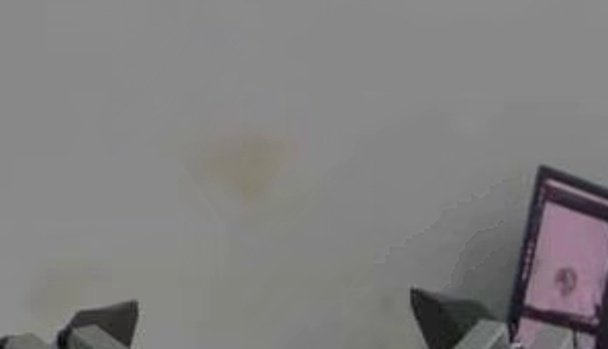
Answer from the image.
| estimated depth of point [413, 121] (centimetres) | 82.3 |
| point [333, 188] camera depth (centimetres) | 79.0 |
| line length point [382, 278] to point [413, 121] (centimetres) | 19.2 |
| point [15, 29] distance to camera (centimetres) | 65.3 |
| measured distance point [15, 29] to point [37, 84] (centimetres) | 5.9 |
